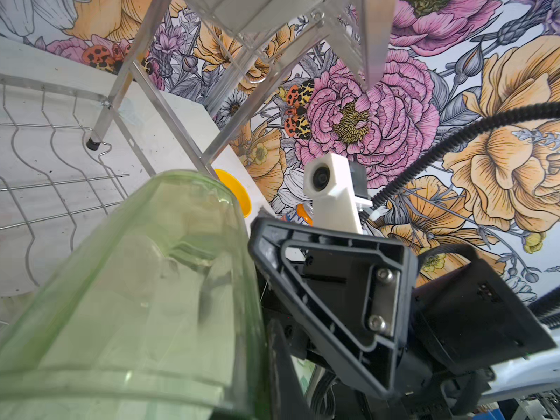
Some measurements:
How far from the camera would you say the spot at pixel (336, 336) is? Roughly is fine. It's 10 cm away.
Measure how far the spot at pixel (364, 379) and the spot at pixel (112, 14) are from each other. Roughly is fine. Estimated: 64 cm.
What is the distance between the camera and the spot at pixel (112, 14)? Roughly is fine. About 42 cm.
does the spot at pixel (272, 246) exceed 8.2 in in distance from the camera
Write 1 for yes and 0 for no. 0
